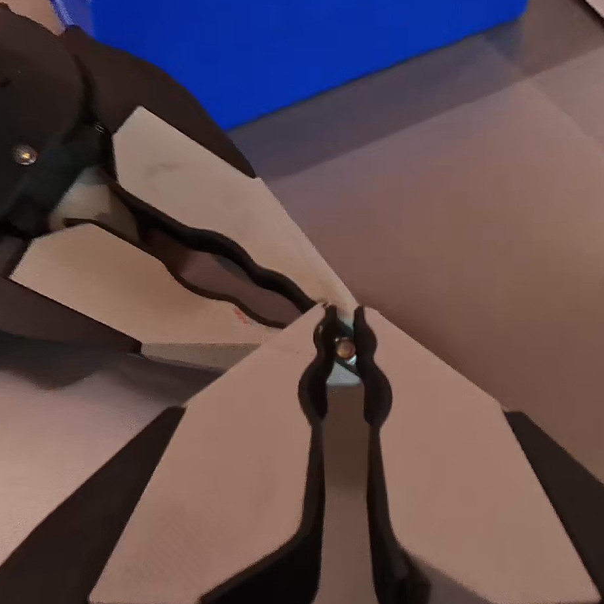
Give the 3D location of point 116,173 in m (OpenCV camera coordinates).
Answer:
(-0.053, -0.035, 0.165)

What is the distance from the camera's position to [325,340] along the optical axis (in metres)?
0.120

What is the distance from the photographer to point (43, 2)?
0.433m

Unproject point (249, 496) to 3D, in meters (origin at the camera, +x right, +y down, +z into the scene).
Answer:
(-0.007, 0.030, 0.076)

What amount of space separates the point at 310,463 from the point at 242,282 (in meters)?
0.211

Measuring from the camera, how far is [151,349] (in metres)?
0.153

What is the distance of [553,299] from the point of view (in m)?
0.267

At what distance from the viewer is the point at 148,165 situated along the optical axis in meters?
0.166

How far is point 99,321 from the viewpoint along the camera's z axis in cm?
15.3

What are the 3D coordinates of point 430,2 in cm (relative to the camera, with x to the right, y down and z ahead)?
(8.0, -17.6, 33.4)

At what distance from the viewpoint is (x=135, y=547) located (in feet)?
0.228

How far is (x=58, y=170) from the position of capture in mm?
168

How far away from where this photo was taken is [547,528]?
0.221ft
